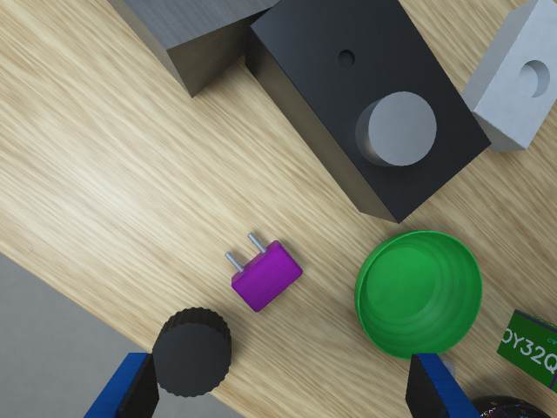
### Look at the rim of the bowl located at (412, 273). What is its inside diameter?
approximately 8.5 cm

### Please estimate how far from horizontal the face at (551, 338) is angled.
approximately 90°

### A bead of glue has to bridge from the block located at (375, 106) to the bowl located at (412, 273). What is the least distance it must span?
approximately 1.8 cm

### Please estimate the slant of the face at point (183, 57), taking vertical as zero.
approximately 0°

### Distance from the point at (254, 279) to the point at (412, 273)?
approximately 11.7 cm

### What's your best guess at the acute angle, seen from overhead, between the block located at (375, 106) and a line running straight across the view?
approximately 50°

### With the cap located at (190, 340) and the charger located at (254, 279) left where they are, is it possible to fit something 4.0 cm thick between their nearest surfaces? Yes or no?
no

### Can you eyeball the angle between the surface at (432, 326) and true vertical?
approximately 42°

